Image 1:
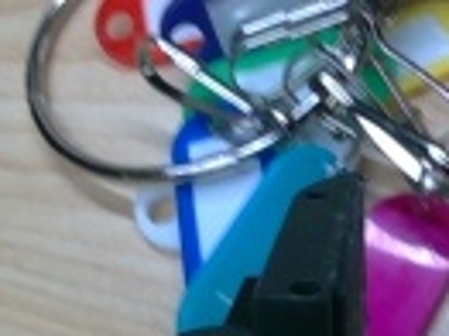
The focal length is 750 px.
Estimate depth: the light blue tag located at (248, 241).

0.131m

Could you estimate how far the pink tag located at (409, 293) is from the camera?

0.132m

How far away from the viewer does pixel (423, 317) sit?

0.130m

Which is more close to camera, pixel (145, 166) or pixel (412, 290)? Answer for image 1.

pixel (412, 290)

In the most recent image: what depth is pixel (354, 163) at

0.148m

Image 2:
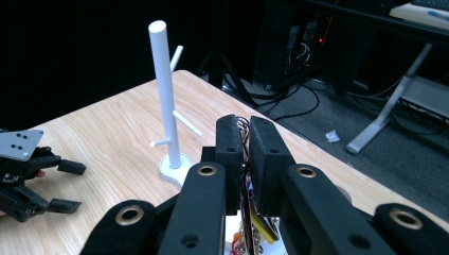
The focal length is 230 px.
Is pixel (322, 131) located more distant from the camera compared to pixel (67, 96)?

yep

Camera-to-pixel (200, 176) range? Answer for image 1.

0.154m

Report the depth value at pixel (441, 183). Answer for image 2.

1.227m

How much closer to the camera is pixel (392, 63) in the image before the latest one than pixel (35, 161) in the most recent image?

0.196m

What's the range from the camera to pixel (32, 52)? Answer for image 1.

0.194m

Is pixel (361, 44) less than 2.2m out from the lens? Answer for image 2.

yep

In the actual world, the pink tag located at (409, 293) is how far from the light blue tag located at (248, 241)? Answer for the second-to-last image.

0.031m

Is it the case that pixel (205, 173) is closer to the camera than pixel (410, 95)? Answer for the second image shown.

yep

